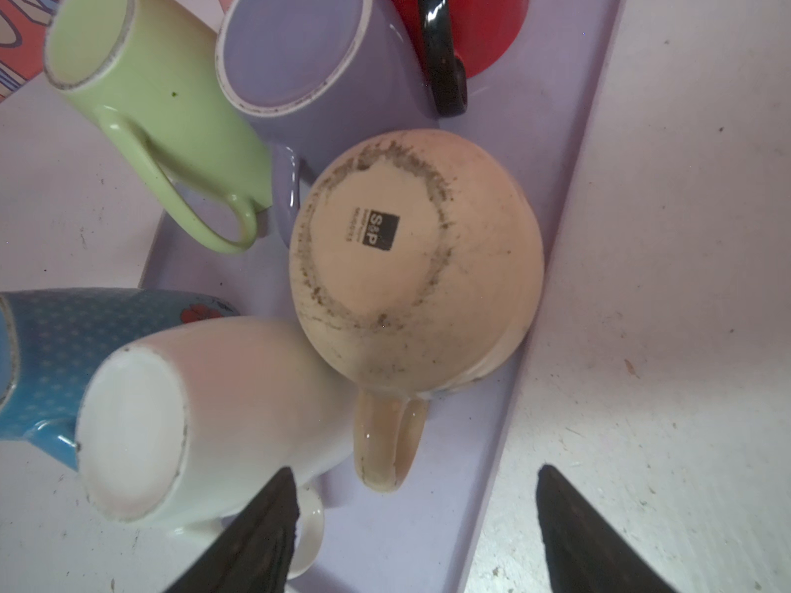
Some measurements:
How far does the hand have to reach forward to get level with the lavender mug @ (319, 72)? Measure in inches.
About 3.3 in along the axis.
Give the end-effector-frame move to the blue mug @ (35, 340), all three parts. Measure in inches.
Travel 5.8 in to the left, 0.5 in up and 2.0 in forward.
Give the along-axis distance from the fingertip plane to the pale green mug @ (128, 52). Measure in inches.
It's 4.2 in.
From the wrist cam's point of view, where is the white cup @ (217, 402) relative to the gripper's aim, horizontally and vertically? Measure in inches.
Go 2.4 in to the left and 0.4 in up.
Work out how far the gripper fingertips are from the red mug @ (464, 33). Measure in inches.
Around 7.7 in to the red mug @ (464, 33).
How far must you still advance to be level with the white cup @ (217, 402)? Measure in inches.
0.8 in.
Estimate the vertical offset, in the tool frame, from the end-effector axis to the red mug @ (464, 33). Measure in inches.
The gripper's vertical error to the red mug @ (464, 33), expressed in its own frame, is 4.9 in up.
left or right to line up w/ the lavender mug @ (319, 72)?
Left!
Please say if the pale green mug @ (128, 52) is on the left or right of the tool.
Left!
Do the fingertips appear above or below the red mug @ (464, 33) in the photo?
The fingertips appear below the red mug @ (464, 33) in the photo.
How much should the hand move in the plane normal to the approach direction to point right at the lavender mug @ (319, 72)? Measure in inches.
The sideways and vertical offset from the gripper's axis to the lavender mug @ (319, 72) is 1.3 in to the left and 4.0 in up.
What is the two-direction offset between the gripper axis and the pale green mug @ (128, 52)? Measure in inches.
The alignment correction needed for the pale green mug @ (128, 52) in the end effector's frame is 4.5 in to the left and 4.3 in up.
